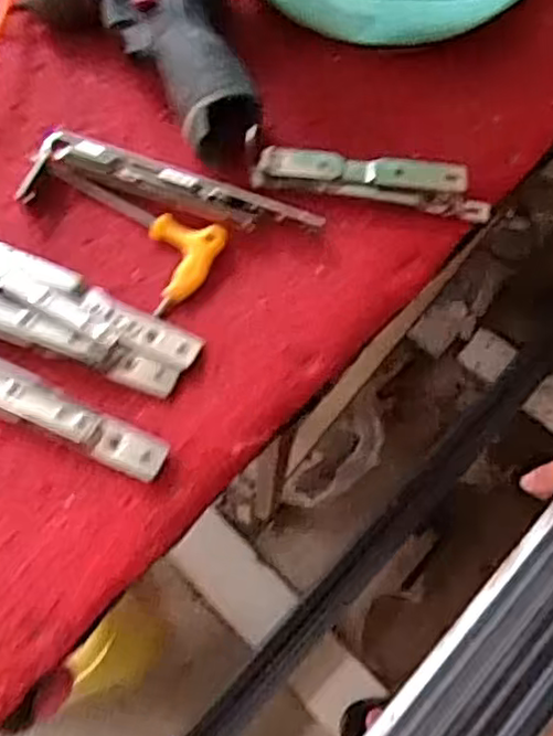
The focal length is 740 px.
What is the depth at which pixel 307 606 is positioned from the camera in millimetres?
1156

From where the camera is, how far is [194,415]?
1.442ft

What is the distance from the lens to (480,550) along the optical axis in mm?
1248

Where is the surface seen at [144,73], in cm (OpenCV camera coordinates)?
(-9.1, -20.2, 50.0)

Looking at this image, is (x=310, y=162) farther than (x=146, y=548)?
Yes

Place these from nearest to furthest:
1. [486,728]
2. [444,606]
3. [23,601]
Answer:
[23,601] → [486,728] → [444,606]

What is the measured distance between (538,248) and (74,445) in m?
1.173

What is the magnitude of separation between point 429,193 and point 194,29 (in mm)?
190

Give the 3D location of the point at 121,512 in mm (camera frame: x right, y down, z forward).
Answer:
(-86, 81, 417)

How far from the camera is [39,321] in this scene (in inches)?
17.25

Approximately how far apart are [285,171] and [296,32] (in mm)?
129

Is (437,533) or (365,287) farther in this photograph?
(437,533)

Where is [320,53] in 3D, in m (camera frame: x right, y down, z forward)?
(0.032, -0.230, 0.533)

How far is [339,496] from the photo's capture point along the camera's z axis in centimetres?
123.7

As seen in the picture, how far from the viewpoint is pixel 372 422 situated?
126.6 centimetres

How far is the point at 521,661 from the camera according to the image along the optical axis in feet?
1.664

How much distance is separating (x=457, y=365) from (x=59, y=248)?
97.7 cm

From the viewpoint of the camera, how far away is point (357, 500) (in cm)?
126.1

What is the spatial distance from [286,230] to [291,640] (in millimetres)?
838

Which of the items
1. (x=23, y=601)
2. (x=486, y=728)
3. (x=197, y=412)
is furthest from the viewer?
(x=486, y=728)

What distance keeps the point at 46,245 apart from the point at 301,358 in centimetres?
18.1

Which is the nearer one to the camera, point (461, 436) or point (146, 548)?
point (146, 548)

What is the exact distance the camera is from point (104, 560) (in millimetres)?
411
